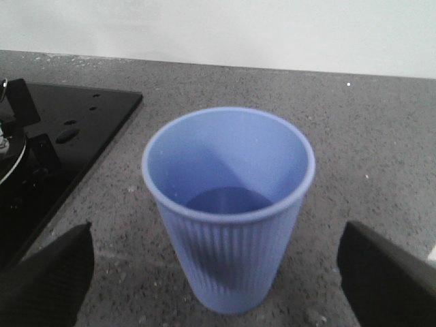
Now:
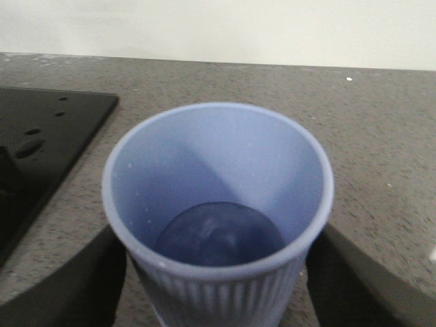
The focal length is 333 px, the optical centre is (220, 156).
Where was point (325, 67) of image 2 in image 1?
[327, 72]
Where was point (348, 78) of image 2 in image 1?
[347, 83]
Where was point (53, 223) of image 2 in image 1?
[86, 194]
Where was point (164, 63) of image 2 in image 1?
[183, 66]
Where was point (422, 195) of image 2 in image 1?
[394, 186]
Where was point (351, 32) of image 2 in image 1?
[351, 41]
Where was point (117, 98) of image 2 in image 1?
[141, 96]
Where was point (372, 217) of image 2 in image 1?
[347, 202]
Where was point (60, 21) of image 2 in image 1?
[95, 27]
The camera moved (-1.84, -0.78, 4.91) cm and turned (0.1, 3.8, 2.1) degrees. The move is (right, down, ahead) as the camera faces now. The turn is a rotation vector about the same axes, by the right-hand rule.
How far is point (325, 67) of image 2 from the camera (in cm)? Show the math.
Same point in image 1: (327, 72)
Lens distortion: small
Without the rotation = (327, 72) rotated by (-0.1, -3.8, -2.1) degrees = (300, 71)
Parallax in x = 300 - 325 = -25 px
Pixels from centre = 300 - 220 = 80 px
Depth = (focal length * move right - pixels from centre * move ahead) / parallax = (333 * (-1.84) - 80 * 4.91) / (-25) = (-612.72 - 392.8) / (-25) = -1005.52 / (-25) = 40.2 cm
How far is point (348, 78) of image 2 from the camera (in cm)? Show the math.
Same point in image 1: (347, 83)
Lens distortion: small
Without the rotation = (347, 83) rotated by (-0.1, -3.8, -2.1) degrees = (320, 81)
Parallax in x = 320 - 348 = -28 px
Pixels from centre = 320 - 220 = 100 px
Depth = (focal length * move right - pixels from centre * move ahead) / parallax = (333 * (-1.84) - 100 * 4.91) / (-28) = (-612.72 - 491) / (-28) = -1103.72 / (-28) = 39.4 cm
